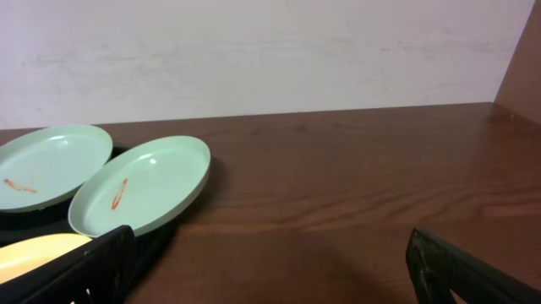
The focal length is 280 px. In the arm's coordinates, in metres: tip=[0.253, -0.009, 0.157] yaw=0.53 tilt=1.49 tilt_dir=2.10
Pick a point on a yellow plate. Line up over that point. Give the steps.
Yellow plate: pixel (23, 256)
Where the gripper would land: below the image
Gap right in the image ≈ -0.268 m
Gap up in the image ≈ 0.128 m
Image right, in the arm's axes = (cos(yaw), sin(yaw)) = (cos(0.53), sin(0.53)) = (0.863, 0.506)
Image up, in the arm's axes = (-sin(yaw), cos(yaw)) = (-0.506, 0.863)
Move = gap right × image right + gap up × image up = -0.268 × (0.863, 0.506) + 0.128 × (-0.506, 0.863) = (-0.296, -0.025) m
Target = tip + move = (0.253, -0.009) + (-0.296, -0.025) = (-0.043, -0.034) m
Length of the move = √((-0.296)² + (-0.025)²) = 0.297 m
Already lined up (within 0.02 m)? 0.297 ≥ 0.02, so no
